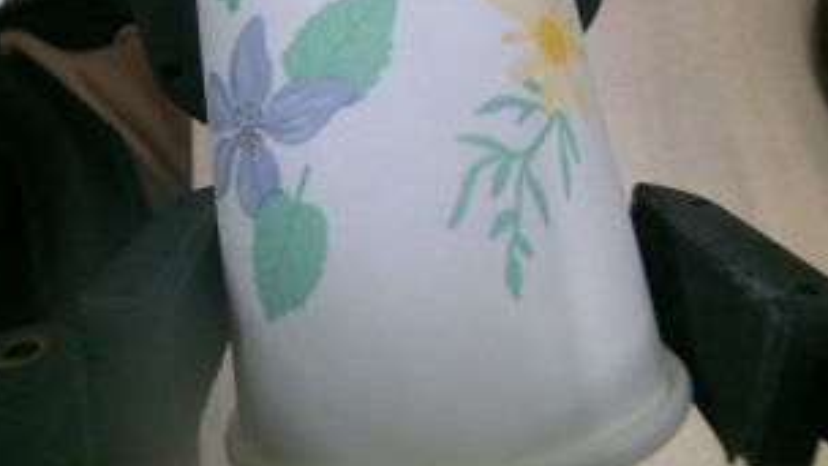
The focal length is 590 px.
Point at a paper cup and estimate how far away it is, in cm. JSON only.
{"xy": [464, 380], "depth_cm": 5.4}
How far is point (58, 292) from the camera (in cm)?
23.5
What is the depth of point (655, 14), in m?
0.170
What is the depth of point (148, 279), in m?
0.062
